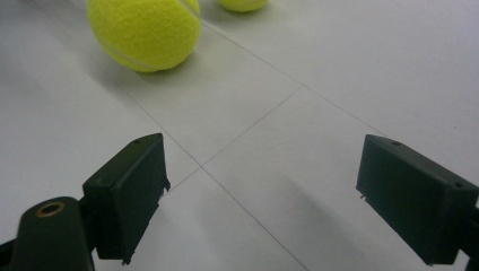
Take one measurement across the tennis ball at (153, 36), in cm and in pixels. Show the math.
Actual size: about 5.9 cm
Endpoints: (95, 36), (198, 36)
Size in the image = 198 - 95 = 103 px
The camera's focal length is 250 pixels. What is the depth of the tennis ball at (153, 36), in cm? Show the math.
Distance from the camera = focal length * actual size / size in the image = 250 * 5.9 / 103 = 14.3 cm
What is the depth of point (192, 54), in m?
0.19
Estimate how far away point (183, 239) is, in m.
0.11
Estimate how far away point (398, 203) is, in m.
0.07
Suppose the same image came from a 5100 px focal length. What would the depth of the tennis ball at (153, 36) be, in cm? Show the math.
Distance from the camera = focal length * actual size / size in the image = 5100 * 5.9 / 103 = 292.1 cm
